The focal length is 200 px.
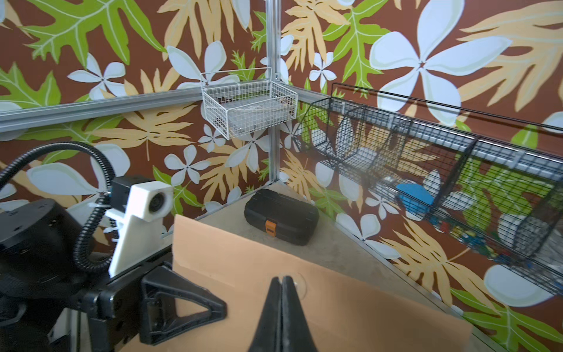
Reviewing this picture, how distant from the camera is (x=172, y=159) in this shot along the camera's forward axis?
0.643m

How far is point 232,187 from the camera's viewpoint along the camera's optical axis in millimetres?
861

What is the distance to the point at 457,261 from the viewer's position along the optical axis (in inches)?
18.76

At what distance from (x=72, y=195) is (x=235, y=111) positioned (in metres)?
0.470

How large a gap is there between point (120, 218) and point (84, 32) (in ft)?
1.536

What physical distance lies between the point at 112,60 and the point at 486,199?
855 millimetres

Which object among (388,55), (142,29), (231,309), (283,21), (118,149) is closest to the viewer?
(231,309)

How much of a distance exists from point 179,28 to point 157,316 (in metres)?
0.601

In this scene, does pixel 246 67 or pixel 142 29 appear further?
pixel 246 67

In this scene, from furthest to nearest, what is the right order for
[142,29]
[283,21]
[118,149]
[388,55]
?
1. [283,21]
2. [118,149]
3. [142,29]
4. [388,55]

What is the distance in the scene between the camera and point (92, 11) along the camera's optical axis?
0.409 m

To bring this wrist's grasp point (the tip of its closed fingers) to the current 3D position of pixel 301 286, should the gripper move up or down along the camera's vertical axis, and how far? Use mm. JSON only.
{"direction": "down", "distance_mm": 32}

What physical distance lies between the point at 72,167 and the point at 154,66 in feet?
1.025

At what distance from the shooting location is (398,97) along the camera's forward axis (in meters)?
0.456

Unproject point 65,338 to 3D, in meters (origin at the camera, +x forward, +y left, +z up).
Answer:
(0.442, 0.481, -0.340)

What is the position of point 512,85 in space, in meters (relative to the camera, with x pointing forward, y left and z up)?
(0.314, -0.369, 0.134)

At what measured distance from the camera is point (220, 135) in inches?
28.35

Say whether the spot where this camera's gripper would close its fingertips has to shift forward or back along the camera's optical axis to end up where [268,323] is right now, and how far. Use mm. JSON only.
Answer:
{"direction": "back", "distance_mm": 29}

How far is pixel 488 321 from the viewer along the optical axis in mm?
463

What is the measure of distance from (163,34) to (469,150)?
2.356ft

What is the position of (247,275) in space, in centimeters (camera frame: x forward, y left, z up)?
(17.1, 2.8, -8.0)

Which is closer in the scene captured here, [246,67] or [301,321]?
[301,321]

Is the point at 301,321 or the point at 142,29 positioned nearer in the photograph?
the point at 301,321

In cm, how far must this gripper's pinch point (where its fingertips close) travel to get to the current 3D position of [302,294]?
7.7

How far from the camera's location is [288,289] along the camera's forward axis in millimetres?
83

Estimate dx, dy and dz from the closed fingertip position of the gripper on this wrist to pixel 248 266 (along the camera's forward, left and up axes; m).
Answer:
(0.075, 0.028, -0.022)

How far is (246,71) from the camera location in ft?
2.240
